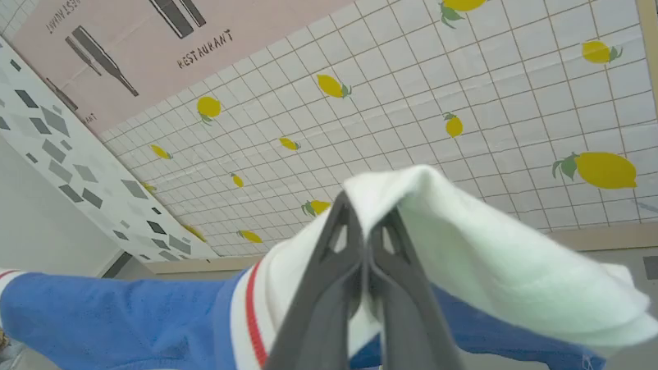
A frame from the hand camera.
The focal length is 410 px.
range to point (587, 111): 57.7 cm.
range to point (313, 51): 69.9 cm.
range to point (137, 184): 126.9 cm.
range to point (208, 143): 99.5 cm.
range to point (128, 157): 118.4 cm.
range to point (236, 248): 133.0 cm.
